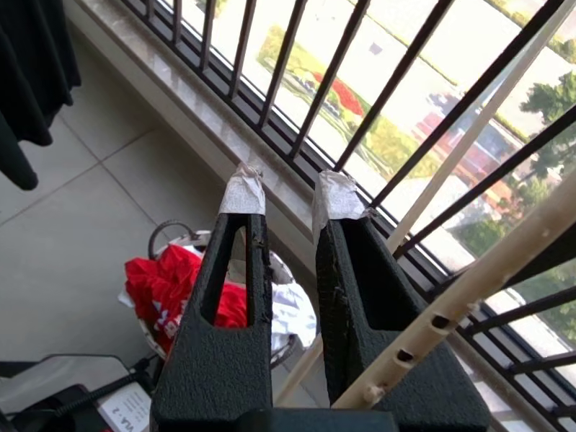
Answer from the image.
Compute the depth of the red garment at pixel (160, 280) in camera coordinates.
Close to 991mm.
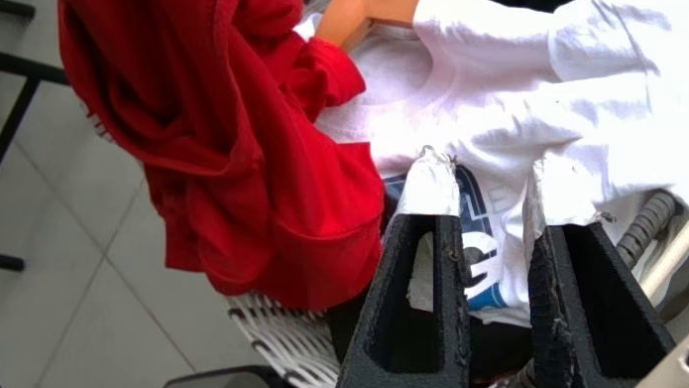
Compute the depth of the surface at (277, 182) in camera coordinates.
Close to 357mm.
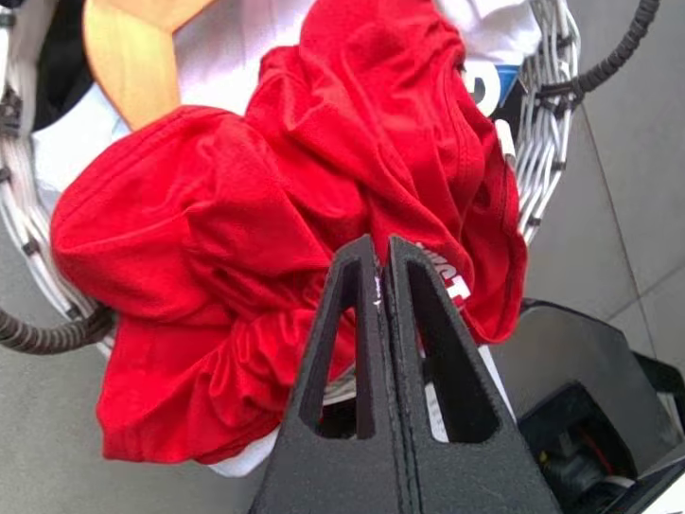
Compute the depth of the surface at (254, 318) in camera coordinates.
Close to 312mm.
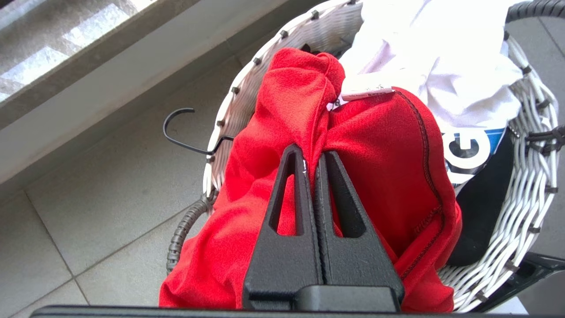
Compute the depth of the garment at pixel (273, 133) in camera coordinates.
Close to 151mm.
